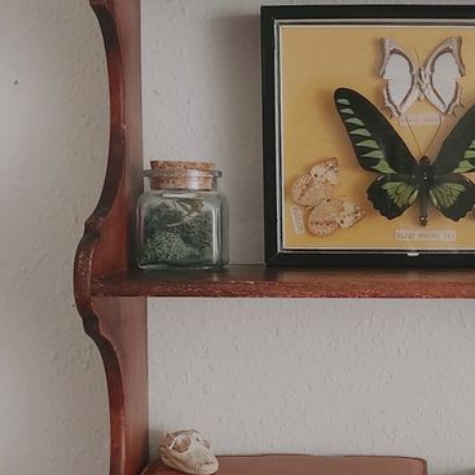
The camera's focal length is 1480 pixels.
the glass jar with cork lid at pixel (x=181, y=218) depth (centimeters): 89
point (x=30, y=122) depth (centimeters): 94
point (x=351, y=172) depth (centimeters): 93
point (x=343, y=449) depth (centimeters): 98
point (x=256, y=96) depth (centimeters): 95
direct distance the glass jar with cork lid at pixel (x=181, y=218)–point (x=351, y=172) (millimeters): 112
